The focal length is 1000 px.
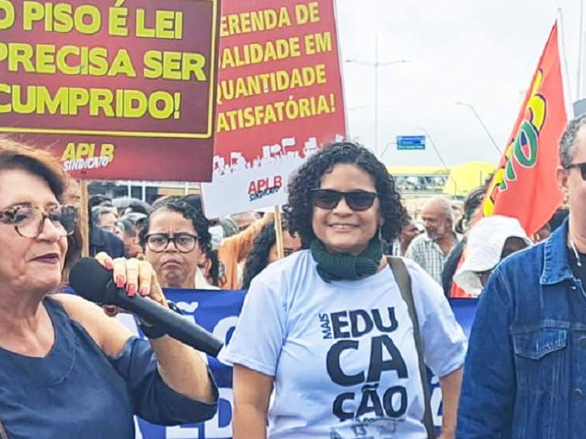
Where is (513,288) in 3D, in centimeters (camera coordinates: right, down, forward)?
(61, 19, 275)

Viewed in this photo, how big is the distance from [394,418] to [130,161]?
2.01 meters

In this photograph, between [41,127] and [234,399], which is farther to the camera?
[41,127]

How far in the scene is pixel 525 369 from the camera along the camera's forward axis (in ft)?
8.84

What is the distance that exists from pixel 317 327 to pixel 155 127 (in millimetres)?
1815

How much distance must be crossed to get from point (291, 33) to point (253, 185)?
2.86ft

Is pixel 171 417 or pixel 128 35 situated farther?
pixel 128 35

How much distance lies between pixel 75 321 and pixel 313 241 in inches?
42.4

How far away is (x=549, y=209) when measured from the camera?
557cm

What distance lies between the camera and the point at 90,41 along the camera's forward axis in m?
4.45

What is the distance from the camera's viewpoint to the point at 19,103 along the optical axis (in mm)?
4258

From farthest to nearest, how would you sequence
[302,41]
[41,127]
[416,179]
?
[416,179]
[302,41]
[41,127]

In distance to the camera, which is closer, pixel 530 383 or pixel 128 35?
pixel 530 383

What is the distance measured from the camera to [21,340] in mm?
2178

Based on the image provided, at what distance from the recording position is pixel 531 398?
2679 millimetres

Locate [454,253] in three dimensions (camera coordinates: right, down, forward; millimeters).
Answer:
(979, 208, 6048)

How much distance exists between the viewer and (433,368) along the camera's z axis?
127 inches

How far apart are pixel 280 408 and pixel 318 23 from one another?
302cm

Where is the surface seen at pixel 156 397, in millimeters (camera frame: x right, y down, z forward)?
(-317, 414, 2321)

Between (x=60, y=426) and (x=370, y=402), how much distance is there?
1.15m

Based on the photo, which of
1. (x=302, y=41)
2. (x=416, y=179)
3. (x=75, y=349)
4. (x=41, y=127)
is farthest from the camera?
(x=416, y=179)

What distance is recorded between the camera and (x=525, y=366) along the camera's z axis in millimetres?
2697

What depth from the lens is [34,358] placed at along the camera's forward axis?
2143 mm
